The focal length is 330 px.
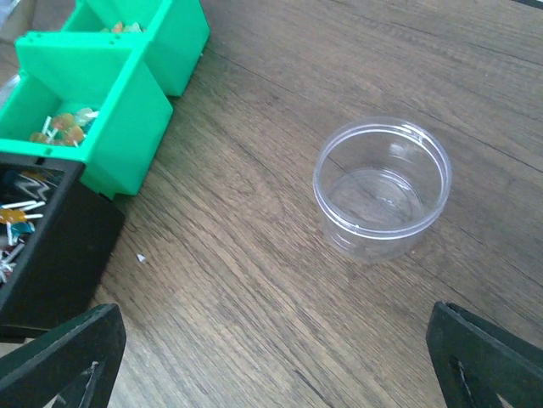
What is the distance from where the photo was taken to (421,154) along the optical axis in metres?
0.225

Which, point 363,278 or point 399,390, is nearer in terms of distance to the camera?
point 399,390

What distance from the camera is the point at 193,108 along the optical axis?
0.344 m

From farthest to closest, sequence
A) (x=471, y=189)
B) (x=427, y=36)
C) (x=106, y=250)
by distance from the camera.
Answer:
(x=427, y=36) → (x=106, y=250) → (x=471, y=189)

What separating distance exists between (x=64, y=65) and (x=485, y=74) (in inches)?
15.69

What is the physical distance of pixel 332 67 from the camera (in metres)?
0.335

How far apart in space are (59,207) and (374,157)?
235 mm

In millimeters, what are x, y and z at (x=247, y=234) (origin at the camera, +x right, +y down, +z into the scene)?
(-18, 25, 270)

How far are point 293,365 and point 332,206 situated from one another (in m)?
0.111

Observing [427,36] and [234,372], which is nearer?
[234,372]

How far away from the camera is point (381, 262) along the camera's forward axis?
0.794ft

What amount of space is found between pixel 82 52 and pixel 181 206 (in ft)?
0.545

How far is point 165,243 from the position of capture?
280 mm

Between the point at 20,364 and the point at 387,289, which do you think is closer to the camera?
the point at 20,364

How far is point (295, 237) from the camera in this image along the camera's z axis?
262mm

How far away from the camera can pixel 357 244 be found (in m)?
0.221

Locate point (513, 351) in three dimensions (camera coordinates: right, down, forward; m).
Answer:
(0.048, 0.029, 0.064)

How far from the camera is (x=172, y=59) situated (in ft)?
1.058

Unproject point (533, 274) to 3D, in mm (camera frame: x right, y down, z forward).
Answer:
(177, 47, 220)

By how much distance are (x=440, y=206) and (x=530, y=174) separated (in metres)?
0.116

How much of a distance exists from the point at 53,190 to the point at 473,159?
376mm

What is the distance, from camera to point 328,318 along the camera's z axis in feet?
0.758

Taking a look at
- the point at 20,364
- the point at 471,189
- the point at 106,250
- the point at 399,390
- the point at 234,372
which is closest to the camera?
the point at 20,364
